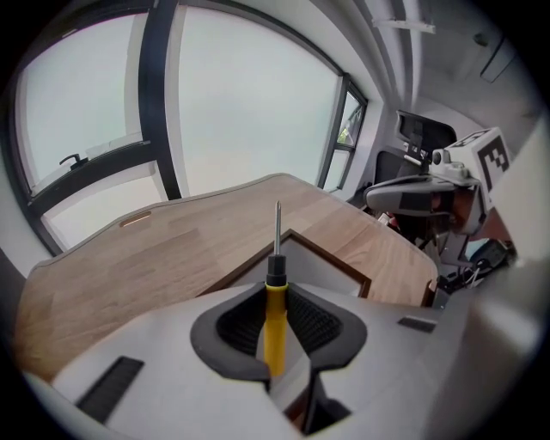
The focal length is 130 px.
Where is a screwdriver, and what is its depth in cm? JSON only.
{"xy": [273, 301], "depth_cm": 9.8}
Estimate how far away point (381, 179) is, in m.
0.650
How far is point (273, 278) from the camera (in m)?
0.103
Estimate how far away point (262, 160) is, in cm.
99.6
